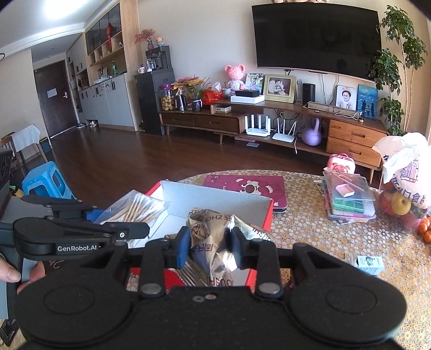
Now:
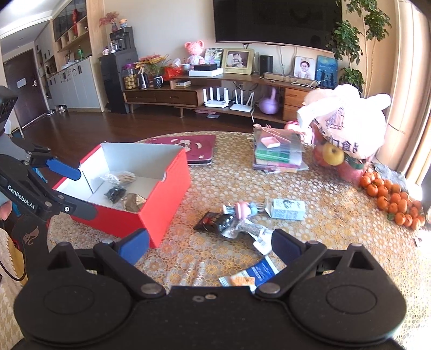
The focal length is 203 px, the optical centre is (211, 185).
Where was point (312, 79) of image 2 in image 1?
[353, 109]
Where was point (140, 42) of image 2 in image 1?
[178, 62]
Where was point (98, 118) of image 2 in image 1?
[131, 137]
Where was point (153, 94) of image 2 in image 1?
[191, 118]
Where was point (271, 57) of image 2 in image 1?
[313, 85]
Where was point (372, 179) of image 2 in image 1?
[428, 225]
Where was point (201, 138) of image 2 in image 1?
[269, 180]
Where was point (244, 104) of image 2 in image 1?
[286, 133]
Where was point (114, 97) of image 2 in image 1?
[148, 117]
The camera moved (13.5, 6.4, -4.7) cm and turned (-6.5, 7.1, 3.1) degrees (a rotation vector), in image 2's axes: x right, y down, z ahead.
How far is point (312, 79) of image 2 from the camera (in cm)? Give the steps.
Match in image 1: (353, 109)
Lens distortion: too large to triangulate
Depth ≈ 149.7 cm
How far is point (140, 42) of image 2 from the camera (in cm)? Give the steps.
Match in image 1: (178, 62)
Lens distortion: too large to triangulate
Depth ≈ 206.9 cm
